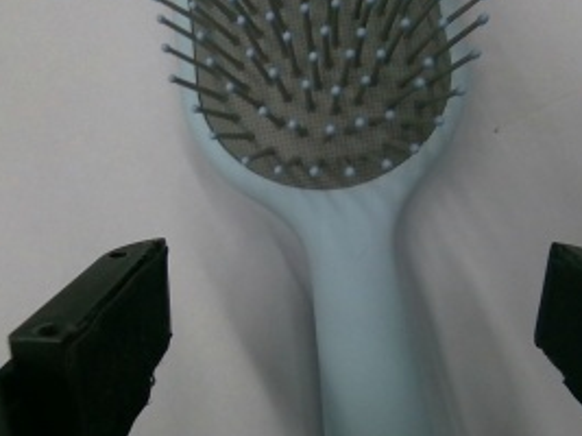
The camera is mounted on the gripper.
### Work out how far the handle at column 352, row 328 is from the camera's viewpoint. Answer in m. No need to be exact.
0.11

### How far does the spot at column 225, row 40 sit from the handle at column 352, row 328 (m)? No need to be exact.
0.07

### Let me check the distance from the spot at column 151, row 234 to the spot at column 271, row 310. Answer in m. No need to be exact.
0.04

### How far away does the spot at column 271, row 310 sit from the point where this was shot (m)? No need to be exact.
0.13

### Please determine how far apart the spot at column 354, row 190 and the spot at column 149, row 227 are. Answer in m. No need to be exact.
0.06

### Between the spot at column 149, row 227 and the spot at column 354, row 190, which is further from where the shot was taken?
spot at column 149, row 227

